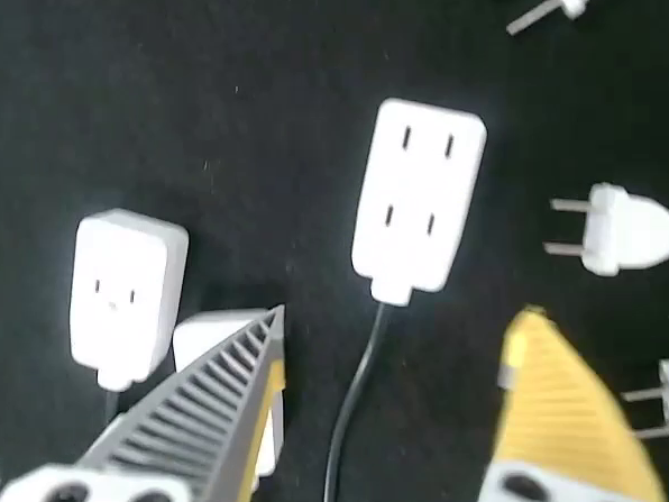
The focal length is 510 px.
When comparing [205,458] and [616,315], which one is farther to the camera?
[616,315]

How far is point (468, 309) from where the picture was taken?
0.168m

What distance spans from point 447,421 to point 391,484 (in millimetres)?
31

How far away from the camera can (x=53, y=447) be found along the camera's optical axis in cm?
19.4

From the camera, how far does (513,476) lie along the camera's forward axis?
0.072m

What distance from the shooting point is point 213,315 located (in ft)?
0.568

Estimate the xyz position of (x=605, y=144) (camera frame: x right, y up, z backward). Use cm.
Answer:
(8.1, 3.2, -15.6)

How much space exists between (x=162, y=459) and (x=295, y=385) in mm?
99

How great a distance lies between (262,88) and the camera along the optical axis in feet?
0.536

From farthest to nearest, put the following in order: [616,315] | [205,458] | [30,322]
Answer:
[30,322]
[616,315]
[205,458]

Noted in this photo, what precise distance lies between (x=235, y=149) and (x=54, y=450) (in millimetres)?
136

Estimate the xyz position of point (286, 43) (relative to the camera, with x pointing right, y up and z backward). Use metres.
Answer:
(-0.015, 0.066, -0.160)

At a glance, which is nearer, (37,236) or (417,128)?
(417,128)

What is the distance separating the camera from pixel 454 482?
0.179 m

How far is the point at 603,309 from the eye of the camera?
0.539 ft

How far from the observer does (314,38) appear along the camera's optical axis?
6.28 inches

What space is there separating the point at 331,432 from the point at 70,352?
0.100 m

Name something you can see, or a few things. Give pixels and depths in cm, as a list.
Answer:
- double socket [417,198]: 14.4 cm
